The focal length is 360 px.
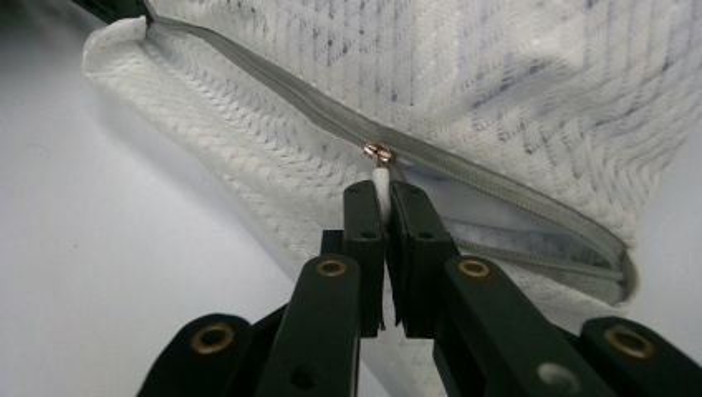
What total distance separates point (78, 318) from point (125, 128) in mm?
94

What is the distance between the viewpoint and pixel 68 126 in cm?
18.8

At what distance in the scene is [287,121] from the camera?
0.152 meters

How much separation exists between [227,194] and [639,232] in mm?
185

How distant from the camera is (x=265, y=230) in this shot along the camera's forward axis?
15.9cm

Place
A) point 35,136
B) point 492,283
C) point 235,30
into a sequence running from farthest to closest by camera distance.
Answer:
point 35,136 → point 235,30 → point 492,283

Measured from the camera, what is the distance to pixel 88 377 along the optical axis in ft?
0.479

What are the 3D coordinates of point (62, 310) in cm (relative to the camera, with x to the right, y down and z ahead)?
(-12.5, 4.8, 15.6)

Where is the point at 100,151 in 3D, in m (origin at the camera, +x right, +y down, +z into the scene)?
(-0.127, -0.025, 0.182)

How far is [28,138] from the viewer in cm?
18.6

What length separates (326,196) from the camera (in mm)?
140

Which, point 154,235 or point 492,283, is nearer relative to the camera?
point 492,283

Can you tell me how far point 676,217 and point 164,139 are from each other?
24.2 cm

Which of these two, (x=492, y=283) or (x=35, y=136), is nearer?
(x=492, y=283)

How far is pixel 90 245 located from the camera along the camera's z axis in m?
0.165

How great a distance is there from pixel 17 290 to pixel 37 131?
0.272 ft

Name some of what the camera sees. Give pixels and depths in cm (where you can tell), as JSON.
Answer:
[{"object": "grey zipper", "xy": [497, 194]}, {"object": "brass slider", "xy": [378, 151], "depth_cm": 12.3}]

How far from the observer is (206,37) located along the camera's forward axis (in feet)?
0.527
